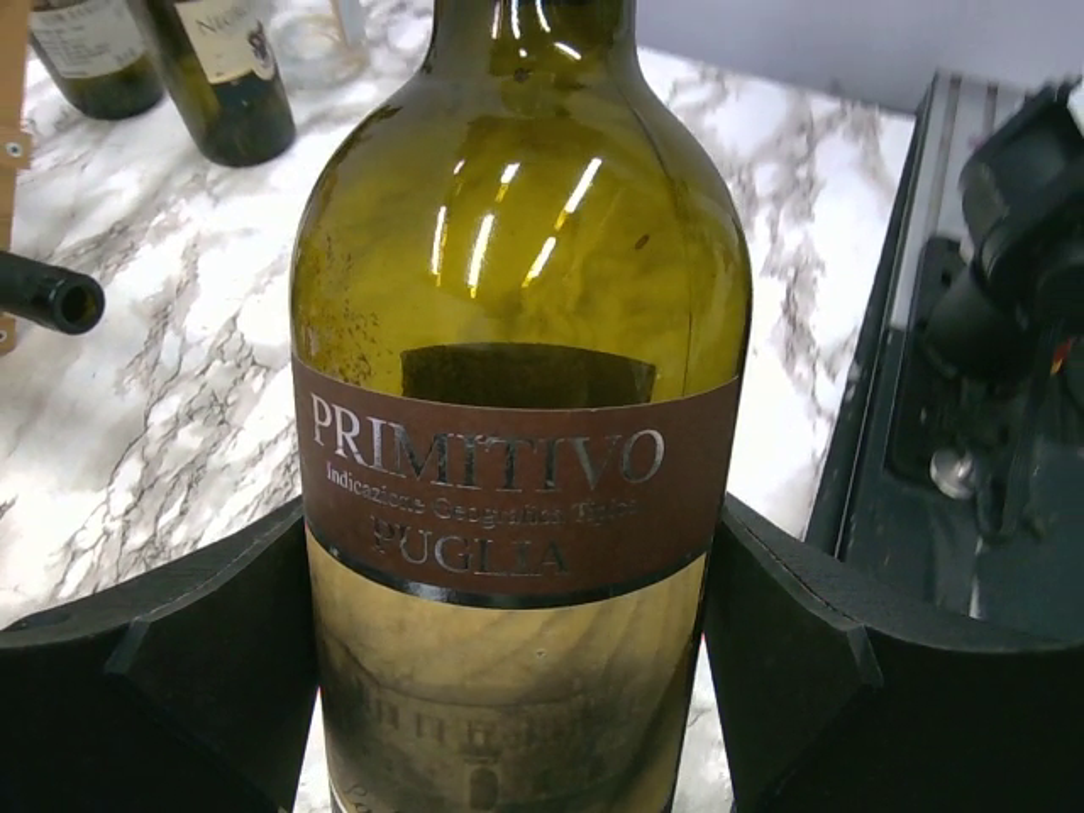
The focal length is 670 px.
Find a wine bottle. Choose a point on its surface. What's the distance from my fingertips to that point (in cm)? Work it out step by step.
Where the fingertips would meet: at (517, 499), depth ≈ 14.9 cm
Wine bottle: at (212, 51), depth ≈ 41.3 cm
Ahead = object depth - fingertip depth = 41.3 - 14.9 = 26.4 cm
Right of the fingertips ≈ -20.4 cm
Down from the fingertips ≈ -24.7 cm
Total distance = √(ahead² + right² + down²) = √(26.4² + (-20.4)² + (-24.7)²) = 41.5 cm
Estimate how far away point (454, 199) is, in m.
0.082
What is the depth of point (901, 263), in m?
0.444
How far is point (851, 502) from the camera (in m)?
0.350
